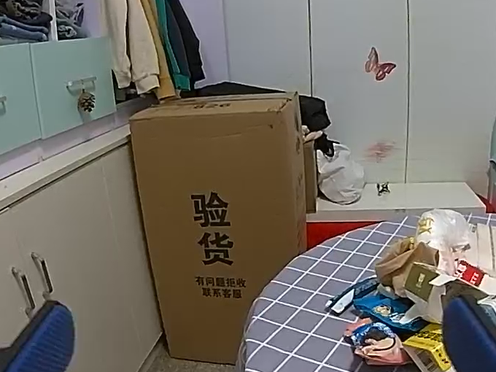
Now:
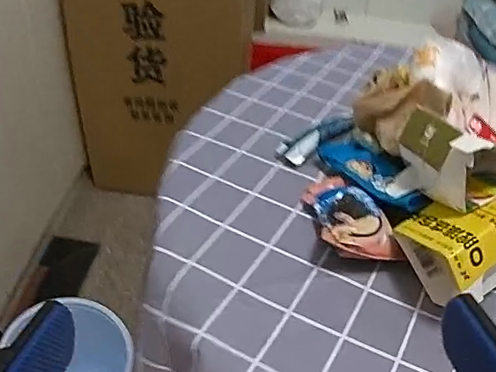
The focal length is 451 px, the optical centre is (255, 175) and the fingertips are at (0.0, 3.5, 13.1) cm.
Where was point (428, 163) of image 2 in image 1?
[422, 298]
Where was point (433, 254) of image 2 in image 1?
[429, 355]
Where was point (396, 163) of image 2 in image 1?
[406, 302]
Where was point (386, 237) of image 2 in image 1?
[398, 349]
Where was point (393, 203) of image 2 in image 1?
[403, 328]
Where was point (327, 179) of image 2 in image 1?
[360, 320]
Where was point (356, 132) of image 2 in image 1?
[380, 287]
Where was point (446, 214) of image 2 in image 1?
[435, 328]
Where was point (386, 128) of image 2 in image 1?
[398, 280]
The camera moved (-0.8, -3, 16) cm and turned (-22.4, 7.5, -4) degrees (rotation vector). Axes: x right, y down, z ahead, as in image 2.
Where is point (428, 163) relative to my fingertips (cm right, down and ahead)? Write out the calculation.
Match in image 1: (422, 298)
Lens distortion: too large to triangulate
Depth ≈ 26.8 cm
Right of the camera ≈ 10.8 cm
Down from the camera ≈ -0.7 cm
Offset = (right, down, depth) − fingertips = (10.8, -0.7, 26.8) − (0.0, 3.5, 13.1) = (10.8, -4.2, 13.7) cm
Between the fingers? no
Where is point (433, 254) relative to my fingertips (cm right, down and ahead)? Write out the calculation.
Match in image 1: (429, 355)
Lens distortion: too large to triangulate
Depth ≈ 23.0 cm
Right of the camera ≈ 9.7 cm
Down from the camera ≈ 4.4 cm
Offset = (right, down, depth) − fingertips = (9.7, 4.4, 23.0) − (0.0, 3.5, 13.1) = (9.7, 0.9, 9.9) cm
Between the fingers? no
